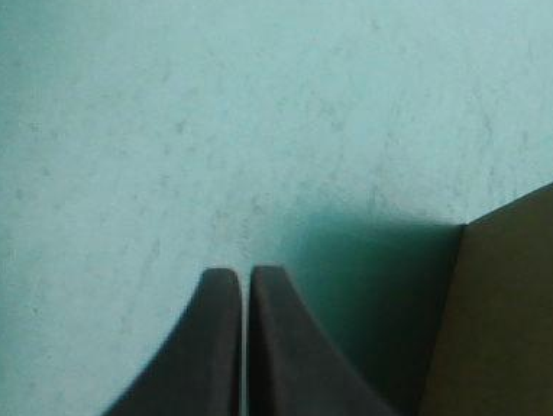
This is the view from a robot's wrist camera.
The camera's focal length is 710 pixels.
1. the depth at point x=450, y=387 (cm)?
~29.4 cm
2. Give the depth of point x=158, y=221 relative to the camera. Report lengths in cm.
~26.4 cm
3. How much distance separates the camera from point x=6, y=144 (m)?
~0.239 m
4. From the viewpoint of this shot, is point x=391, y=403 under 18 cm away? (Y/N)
N
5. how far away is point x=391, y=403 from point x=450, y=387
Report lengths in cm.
~2.7 cm
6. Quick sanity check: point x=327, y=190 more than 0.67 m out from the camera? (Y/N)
N
